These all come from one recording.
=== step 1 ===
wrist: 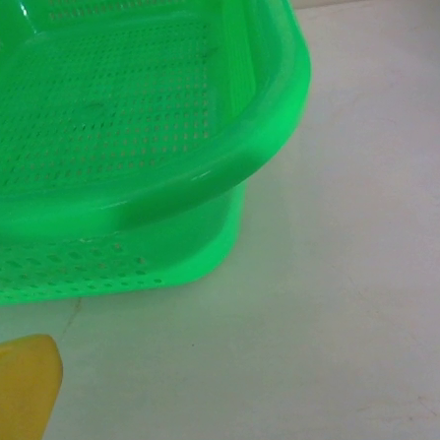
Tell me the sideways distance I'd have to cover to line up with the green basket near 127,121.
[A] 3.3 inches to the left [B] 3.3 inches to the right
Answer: A
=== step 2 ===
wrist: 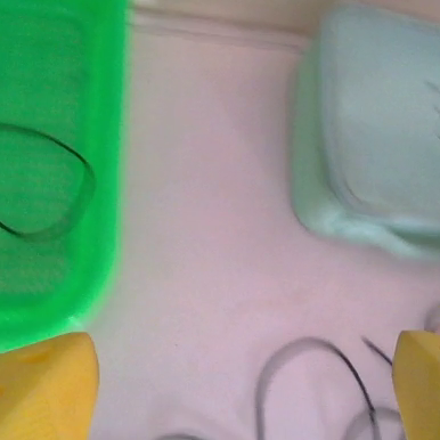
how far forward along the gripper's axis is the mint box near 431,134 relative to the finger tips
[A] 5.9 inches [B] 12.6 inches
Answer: B
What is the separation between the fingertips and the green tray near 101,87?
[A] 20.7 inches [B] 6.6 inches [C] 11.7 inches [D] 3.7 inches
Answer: C
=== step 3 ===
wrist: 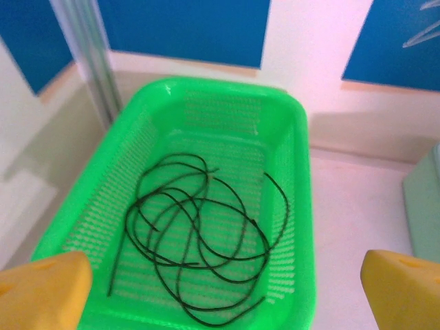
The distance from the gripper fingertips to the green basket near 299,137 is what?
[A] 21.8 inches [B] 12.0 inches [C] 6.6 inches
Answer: B
